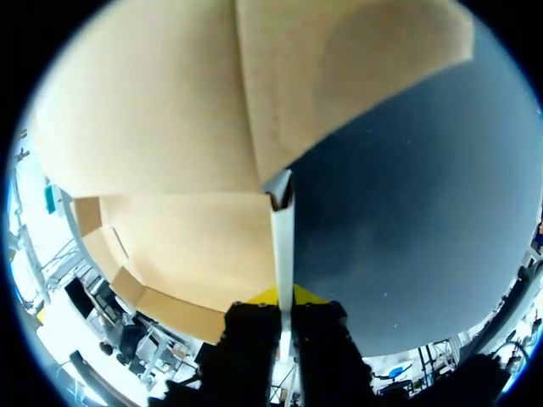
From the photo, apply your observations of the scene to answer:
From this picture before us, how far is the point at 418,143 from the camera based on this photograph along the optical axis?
79mm

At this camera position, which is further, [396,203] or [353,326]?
[353,326]

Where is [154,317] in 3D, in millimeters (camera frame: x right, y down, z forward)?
(-144, 110, 135)

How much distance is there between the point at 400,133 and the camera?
0.263 feet

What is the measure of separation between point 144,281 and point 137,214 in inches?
4.17

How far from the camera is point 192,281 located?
0.13 meters

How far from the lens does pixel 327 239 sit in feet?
0.37

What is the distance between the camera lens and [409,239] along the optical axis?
0.339 feet

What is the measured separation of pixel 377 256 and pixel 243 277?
3.81 inches

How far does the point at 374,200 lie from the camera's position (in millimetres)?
99

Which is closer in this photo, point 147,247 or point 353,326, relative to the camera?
point 147,247

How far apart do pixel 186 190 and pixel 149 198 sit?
0.04m

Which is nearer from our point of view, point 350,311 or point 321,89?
point 321,89

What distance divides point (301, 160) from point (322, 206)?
3.0cm

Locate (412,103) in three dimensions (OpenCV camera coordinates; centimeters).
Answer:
(7.9, -7.1, 7.0)

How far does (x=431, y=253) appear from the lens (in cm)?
10.4

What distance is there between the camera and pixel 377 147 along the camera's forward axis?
3.42 inches

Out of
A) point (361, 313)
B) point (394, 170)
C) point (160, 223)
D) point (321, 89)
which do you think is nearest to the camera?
point (321, 89)

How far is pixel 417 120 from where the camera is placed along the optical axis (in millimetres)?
74

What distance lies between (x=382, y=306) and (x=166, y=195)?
197 mm

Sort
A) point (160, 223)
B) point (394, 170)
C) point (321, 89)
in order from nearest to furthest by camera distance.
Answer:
point (321, 89) → point (394, 170) → point (160, 223)

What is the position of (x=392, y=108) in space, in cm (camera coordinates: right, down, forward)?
(6.4, -6.4, 7.5)

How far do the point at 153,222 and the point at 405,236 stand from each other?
0.19m
